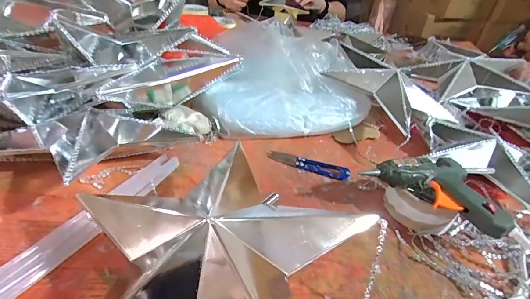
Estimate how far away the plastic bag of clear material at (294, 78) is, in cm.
56.7
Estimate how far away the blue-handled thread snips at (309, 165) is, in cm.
46.2
